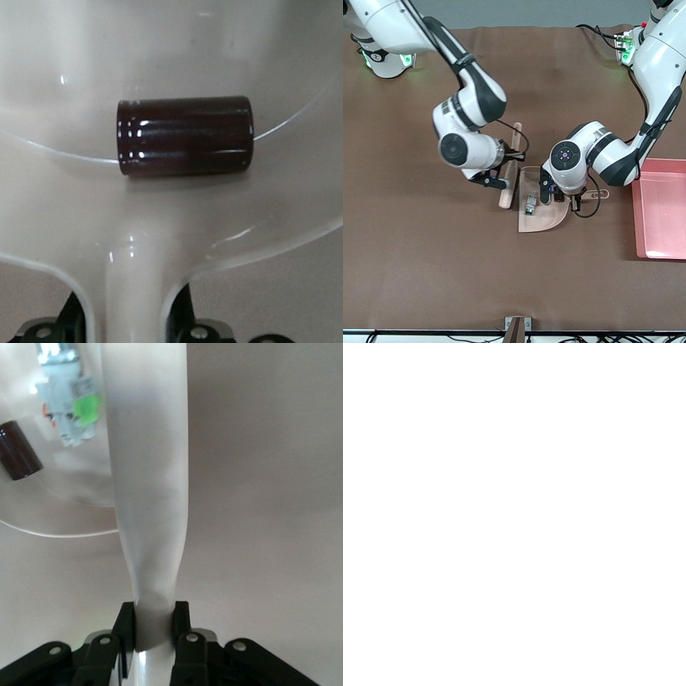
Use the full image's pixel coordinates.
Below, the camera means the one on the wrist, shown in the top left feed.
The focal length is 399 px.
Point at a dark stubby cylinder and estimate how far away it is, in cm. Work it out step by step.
Location: (184, 136)
Edge pixels: (116, 139), (254, 134)
Apparent size = √((254 - 116)² + (139 - 134)²) = 138 px
True size ≈ 5.6 cm
Depth = focal length · true size / apparent size = 399 · 5.6 / 138 = 16.2 cm
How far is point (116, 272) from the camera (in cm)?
14.3
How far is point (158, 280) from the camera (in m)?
0.142
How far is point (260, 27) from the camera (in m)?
0.166
